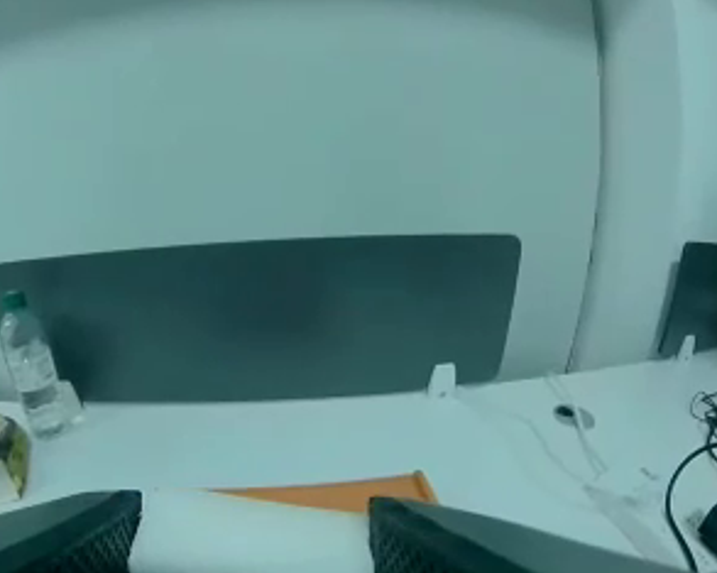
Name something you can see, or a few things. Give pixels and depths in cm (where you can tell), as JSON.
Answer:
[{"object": "water bottle", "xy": [25, 361]}, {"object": "grey partition", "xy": [248, 317], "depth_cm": 50.4}]

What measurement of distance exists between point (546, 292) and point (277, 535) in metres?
0.998

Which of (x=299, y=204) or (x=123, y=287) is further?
(x=299, y=204)

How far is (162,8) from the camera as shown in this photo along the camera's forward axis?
1.944ft

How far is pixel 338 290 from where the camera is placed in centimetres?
52.6

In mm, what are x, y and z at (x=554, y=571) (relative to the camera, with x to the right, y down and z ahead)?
(35, 44, 51)

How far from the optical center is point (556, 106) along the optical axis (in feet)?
2.751

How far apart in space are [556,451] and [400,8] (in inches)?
33.03

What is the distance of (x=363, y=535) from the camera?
0.288 feet

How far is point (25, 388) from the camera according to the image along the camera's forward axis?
1.203ft

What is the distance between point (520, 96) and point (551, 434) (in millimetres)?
694

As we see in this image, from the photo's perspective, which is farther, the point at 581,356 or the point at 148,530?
the point at 581,356

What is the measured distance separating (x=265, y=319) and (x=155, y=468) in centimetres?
25.4

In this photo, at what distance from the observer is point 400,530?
0.076 metres

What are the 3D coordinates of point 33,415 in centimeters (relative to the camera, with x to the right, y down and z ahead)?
(-45.8, 18.4, 38.1)

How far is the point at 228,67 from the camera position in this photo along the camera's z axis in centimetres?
65.6

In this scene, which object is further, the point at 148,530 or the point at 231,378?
the point at 231,378

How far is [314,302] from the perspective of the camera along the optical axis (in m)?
0.522
